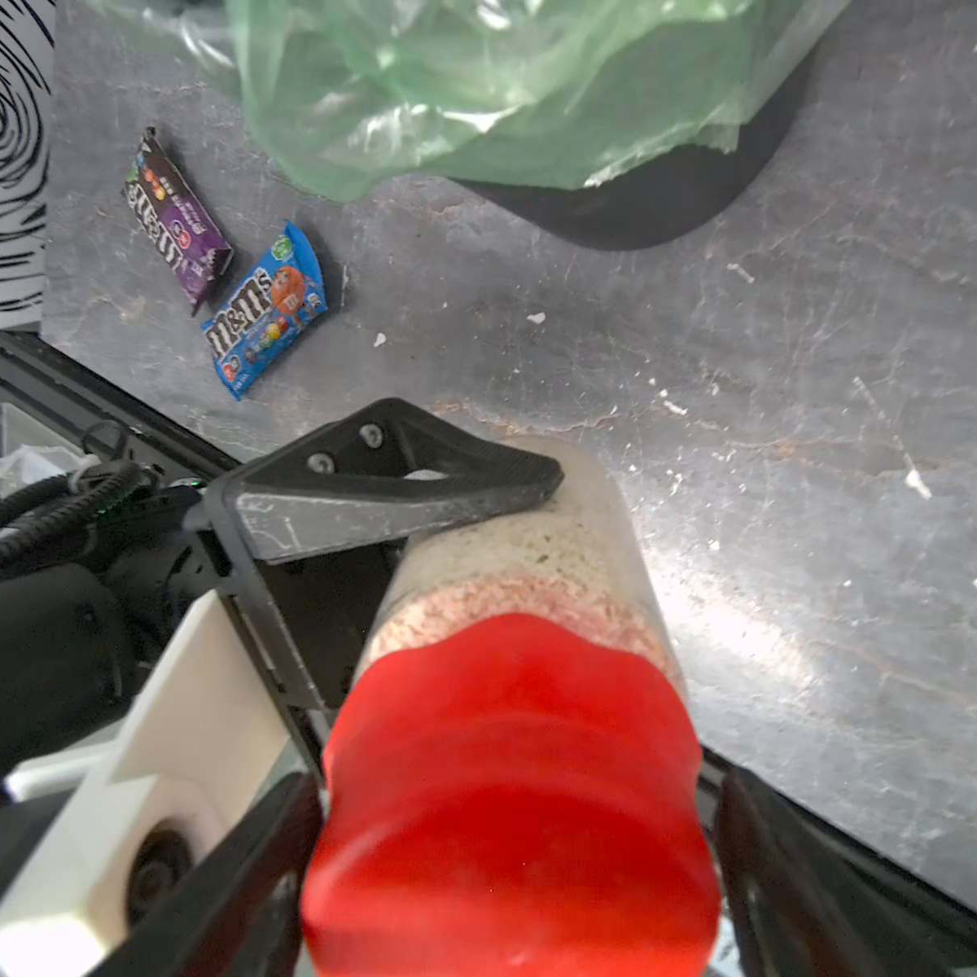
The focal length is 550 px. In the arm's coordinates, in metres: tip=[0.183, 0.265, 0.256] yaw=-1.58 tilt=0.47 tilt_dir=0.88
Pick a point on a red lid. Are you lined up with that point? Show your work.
Red lid: pixel (514, 846)
Where the gripper would land: (526, 798)
Error right in the picture ≈ 0.007 m (measured parallel to the ground, though from here the point appears left of the landing spot)
Error up in the picture ≈ 0.011 m (measured parallel to the ground, though from here the point appears below the landing spot)
Picture right, in the arm's axes = (cos(yaw), sin(yaw)) = (cos(-1.58), sin(-1.58)) = (-0.009, -1.000)
Picture up, in the arm's axes = (-sin(yaw), cos(yaw)) = (1.000, -0.009)
Move = error right · picture right + error up · picture up = 0.007 · (-0.009, -1.000) + 0.011 · (1.000, -0.009) = (0.011, -0.007) m
Goal = tip + move = (0.183, 0.265) + (0.011, -0.007) = (0.194, 0.258) m
Distance to move = √(0.011² + (-0.007)²) = 0.013 m
Lined up (within 0.02 m)? 0.013 < 0.02, so yes
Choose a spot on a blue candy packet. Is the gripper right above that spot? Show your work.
Blue candy packet: pixel (274, 303)
Where the gripper would land: (526, 798)
Error right in the picture ≈ -0.283 m
Error up in the picture ≈ 0.117 m
Picture right, in the arm's axes = (cos(yaw), sin(yaw)) = (cos(-1.58), sin(-1.58)) = (-0.009, -1.000)
Picture up, in the arm's axes = (-sin(yaw), cos(yaw)) = (1.000, -0.009)
Move = error right · picture right + error up · picture up = -0.283 · (-0.009, -1.000) + 0.117 · (1.000, -0.009) = (0.120, 0.282) m
Goal = tip + move = (0.183, 0.265) + (0.120, 0.282) = (0.303, 0.547) m
Distance to move = √(0.120² + 0.282²) = 0.306 m
Lined up (within 0.02 m)? 0.306 ≥ 0.02, so no
